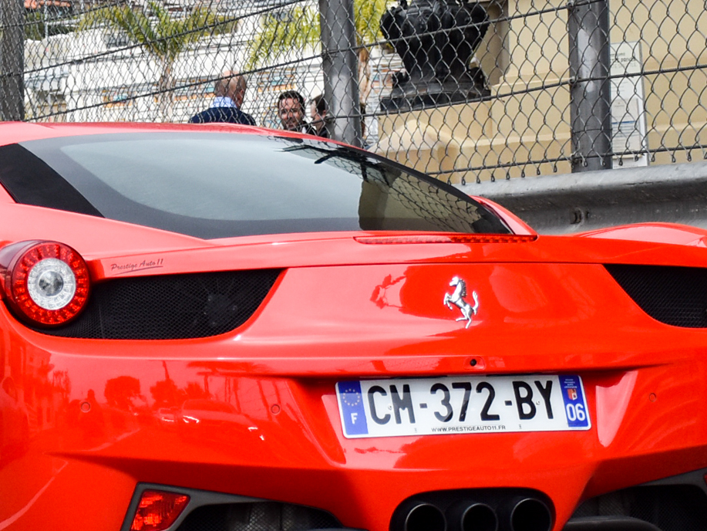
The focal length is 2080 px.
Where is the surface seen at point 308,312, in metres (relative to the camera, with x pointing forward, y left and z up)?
(4.06, 0.09, -0.09)

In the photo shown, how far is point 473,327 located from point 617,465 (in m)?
0.40

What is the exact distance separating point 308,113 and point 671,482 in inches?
216

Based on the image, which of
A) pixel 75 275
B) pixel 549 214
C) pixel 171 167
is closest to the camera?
pixel 75 275

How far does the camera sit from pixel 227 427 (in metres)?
3.94

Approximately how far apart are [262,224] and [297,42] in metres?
5.24

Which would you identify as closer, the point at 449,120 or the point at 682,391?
the point at 682,391

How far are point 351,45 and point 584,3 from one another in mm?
1711

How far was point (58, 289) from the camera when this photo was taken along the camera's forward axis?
3987 millimetres

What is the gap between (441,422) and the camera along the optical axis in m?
4.06

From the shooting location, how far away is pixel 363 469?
13.1 feet

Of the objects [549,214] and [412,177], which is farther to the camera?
[549,214]

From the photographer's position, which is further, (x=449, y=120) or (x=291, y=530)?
(x=449, y=120)

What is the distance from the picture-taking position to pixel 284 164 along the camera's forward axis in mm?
5031

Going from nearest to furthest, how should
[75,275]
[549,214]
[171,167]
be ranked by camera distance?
[75,275] → [171,167] → [549,214]

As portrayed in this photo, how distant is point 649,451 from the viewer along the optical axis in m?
4.25

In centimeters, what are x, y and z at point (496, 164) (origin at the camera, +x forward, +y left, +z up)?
(845, -57, 40)

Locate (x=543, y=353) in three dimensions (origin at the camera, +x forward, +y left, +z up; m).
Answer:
(4.17, -0.37, -0.17)

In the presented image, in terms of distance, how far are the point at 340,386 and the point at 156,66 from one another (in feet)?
22.4

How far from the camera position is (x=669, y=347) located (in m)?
4.35

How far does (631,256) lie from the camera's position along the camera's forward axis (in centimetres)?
446

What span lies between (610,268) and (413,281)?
1.60ft

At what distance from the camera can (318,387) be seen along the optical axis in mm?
4010
